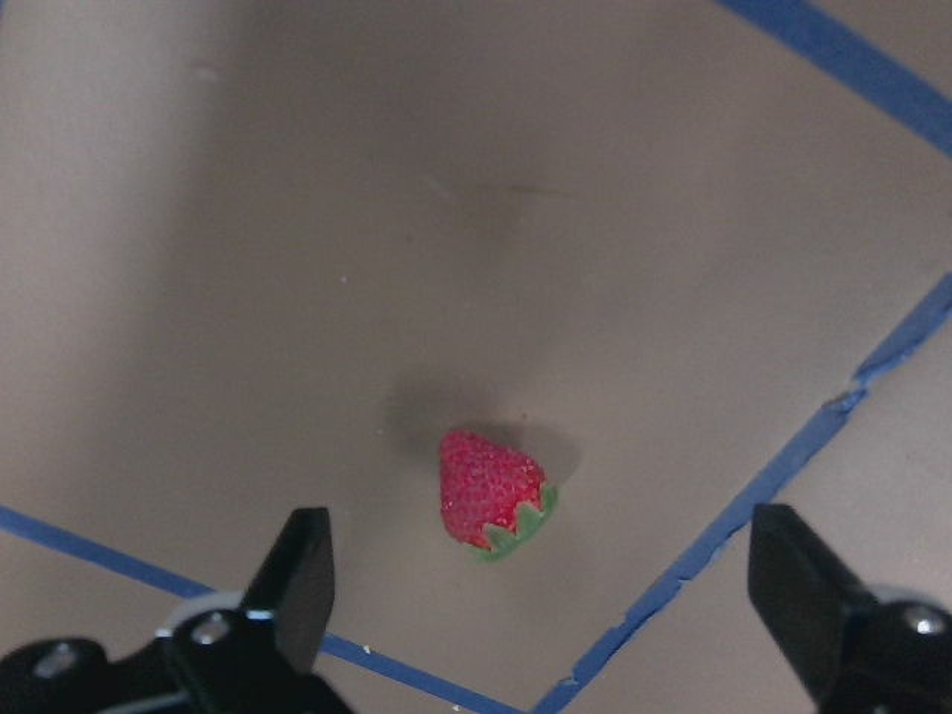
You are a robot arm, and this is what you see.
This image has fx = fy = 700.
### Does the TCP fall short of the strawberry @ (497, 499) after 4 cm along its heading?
No

